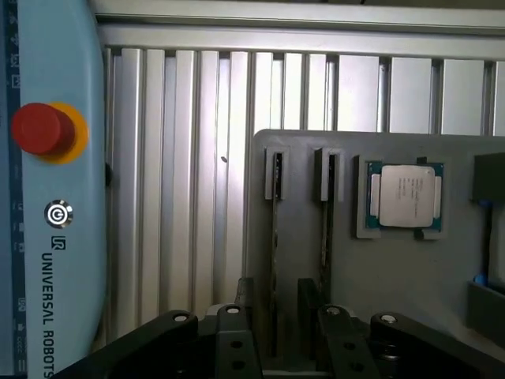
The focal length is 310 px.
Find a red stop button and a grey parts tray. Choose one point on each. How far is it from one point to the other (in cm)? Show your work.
Red stop button: pixel (43, 129), depth: about 16.9 cm
Grey parts tray: pixel (413, 274), depth: about 22.6 cm
Difference across the image: about 25.1 cm
Depth difference = 22.6 - 16.9 = 5.7 cm
Straight-line distance = sqrt(difference across the image^2 + depth difference^2) = sqrt(25.1^2 + 5.7^2) = 25.7 cm
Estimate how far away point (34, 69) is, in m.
0.187
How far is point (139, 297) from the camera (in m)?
0.233
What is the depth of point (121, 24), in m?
0.231
